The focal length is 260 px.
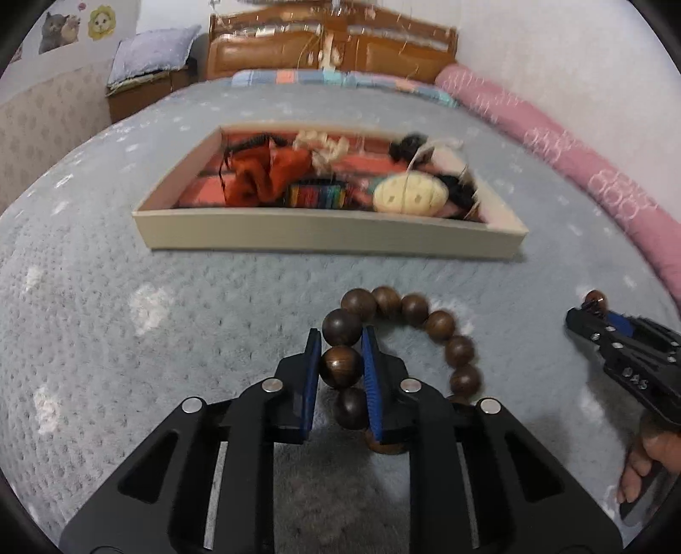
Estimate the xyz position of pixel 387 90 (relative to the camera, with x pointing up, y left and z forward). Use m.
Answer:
(0.981, -0.254, 1.170)

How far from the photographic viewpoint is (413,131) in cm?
51.2

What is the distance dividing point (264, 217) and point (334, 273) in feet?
0.20

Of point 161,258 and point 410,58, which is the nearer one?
point 161,258

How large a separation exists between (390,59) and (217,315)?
191.1 centimetres

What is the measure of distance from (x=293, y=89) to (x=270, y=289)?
1.06 m

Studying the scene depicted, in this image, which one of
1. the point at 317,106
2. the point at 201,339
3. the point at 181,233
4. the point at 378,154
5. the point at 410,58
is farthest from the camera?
the point at 410,58

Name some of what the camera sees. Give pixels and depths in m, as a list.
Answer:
- wooden tray [323,235]: 0.179 m

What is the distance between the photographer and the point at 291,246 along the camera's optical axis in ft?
0.60

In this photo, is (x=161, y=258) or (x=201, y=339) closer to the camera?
(x=201, y=339)

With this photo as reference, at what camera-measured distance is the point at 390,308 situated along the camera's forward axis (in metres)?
0.15

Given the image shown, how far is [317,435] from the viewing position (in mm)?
105

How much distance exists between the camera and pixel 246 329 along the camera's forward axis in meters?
0.14

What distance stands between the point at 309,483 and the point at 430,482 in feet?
0.25

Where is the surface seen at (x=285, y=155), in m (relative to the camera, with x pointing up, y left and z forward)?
(0.092, 0.044, 0.192)

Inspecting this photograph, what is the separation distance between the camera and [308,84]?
1043 mm

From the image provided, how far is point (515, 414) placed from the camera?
0.11 meters

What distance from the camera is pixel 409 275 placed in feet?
0.61
